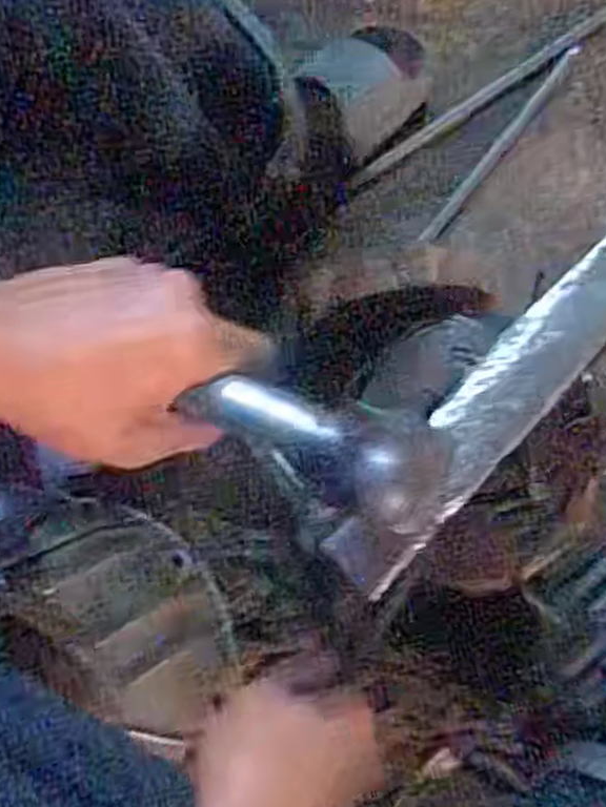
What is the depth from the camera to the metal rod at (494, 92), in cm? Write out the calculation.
Opposite edges: (350, 186), (605, 10)
True size across the line of sight ~ 31.6 cm
Size in the image = sqrt((605 - 350)**2 + (186 - 10)**2) = 310 px
Focal length ~ 840 px
Distance from the camera = focal length * true size / size in the image = 840 * 31.6 / 310 = 85.6 cm
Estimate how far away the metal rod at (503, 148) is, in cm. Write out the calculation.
Opposite edges: (580, 45), (426, 242)
True size across the line of sight ~ 24.8 cm
Size in the image = sqrt((580 - 426)**2 + (242 - 45)**2) = 250 px
Distance from the camera = focal length * true size / size in the image = 840 * 24.8 / 250 = 83.3 cm
